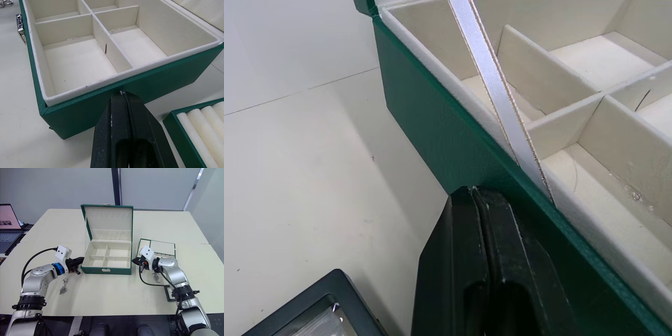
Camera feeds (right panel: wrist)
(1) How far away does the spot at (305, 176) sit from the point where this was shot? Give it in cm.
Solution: 14.8 cm
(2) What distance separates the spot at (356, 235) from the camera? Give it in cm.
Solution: 13.0 cm
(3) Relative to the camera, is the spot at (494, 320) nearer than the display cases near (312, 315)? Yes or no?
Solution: Yes
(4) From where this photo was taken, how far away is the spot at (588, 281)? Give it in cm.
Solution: 6.8 cm
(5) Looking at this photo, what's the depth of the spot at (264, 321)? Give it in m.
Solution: 0.091 m
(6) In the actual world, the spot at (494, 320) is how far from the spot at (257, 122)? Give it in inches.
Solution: 7.1 in
